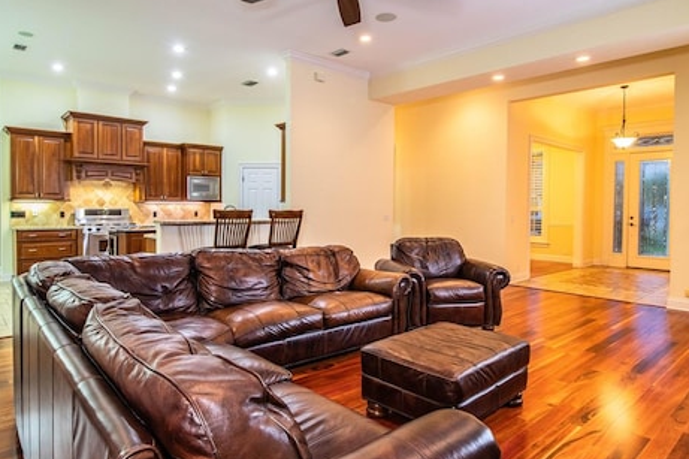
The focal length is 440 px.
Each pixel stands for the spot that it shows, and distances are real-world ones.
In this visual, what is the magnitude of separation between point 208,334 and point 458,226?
18.1 feet

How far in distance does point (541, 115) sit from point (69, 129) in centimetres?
794

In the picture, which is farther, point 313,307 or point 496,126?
point 496,126

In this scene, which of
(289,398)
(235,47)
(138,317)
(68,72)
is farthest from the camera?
(68,72)

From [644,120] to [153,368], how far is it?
1018cm

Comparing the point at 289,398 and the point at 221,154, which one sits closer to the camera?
the point at 289,398

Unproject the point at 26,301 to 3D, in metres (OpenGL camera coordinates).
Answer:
(-1.46, -0.33, -1.94)

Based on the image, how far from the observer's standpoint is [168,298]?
3.12 m

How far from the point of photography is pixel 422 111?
7.94 metres

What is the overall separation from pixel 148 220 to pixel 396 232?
4.71 meters

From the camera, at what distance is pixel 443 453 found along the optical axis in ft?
3.67

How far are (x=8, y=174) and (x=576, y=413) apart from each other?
25.7ft

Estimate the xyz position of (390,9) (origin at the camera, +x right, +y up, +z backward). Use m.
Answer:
(0.46, 2.22, -4.43)

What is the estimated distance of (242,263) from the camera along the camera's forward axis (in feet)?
11.4

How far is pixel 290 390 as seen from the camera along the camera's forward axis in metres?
1.82

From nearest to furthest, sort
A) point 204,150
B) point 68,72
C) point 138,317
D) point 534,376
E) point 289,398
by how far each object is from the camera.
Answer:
point 138,317, point 289,398, point 534,376, point 68,72, point 204,150

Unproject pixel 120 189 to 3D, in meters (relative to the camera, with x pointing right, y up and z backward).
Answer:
(-4.08, 0.73, -7.72)

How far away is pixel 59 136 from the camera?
22.3 ft

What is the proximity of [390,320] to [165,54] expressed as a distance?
4.63 metres

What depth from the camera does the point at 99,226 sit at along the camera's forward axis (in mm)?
6851

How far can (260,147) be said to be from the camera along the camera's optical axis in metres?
8.79

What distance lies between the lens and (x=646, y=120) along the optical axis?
8676 millimetres

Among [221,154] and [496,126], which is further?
[221,154]
